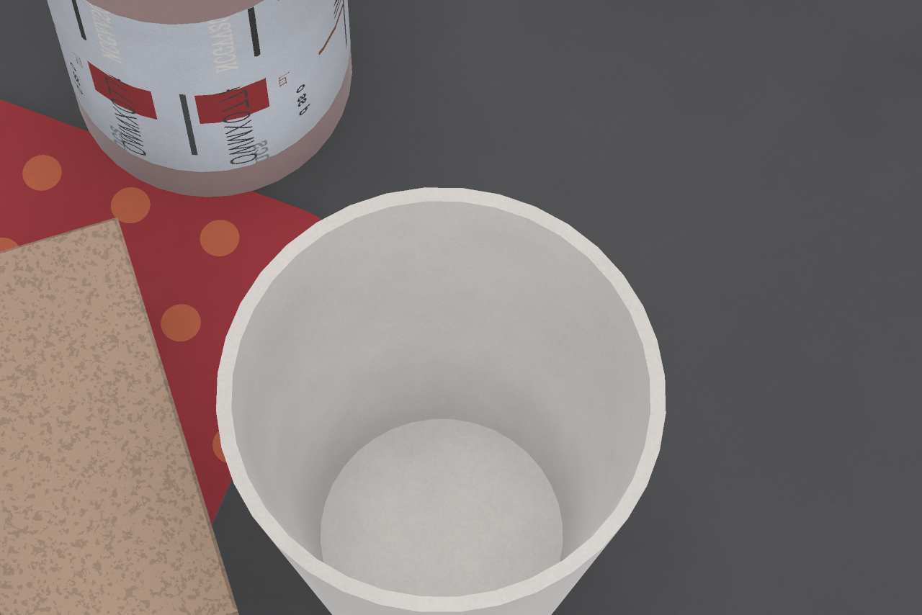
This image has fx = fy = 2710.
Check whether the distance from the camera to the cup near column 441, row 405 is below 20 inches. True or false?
False.

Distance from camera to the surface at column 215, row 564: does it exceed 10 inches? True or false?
True.

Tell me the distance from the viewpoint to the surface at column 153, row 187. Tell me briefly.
Depth: 25.7 inches.

